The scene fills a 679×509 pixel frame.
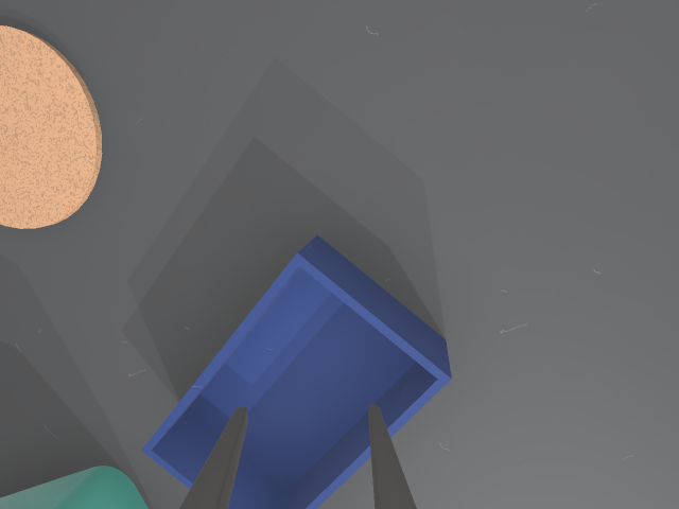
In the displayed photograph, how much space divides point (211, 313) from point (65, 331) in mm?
87

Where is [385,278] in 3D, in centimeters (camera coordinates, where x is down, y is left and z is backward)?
(1.1, -2.1, -20.3)

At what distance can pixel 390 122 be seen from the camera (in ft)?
0.614

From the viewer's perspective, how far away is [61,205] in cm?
21.8

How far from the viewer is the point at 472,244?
193 millimetres

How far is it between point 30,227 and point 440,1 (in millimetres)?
220

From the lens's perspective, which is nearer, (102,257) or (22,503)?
(102,257)

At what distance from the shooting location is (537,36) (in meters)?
0.171

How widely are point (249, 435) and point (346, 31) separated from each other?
0.199 meters

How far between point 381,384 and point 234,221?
105 millimetres

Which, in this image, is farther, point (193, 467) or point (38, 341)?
point (38, 341)

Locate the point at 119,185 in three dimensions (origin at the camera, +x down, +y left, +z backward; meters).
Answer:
(-0.034, 0.107, -0.215)

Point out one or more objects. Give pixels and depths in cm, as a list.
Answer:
- tray (306, 384): 22.0 cm
- coaster (44, 134): 21.1 cm

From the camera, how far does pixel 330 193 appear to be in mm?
199

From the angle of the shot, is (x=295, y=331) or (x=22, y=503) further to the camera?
(x=22, y=503)

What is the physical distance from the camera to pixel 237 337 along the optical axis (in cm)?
18.2

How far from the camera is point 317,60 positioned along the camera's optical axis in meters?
0.186

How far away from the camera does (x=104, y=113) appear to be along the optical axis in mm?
208
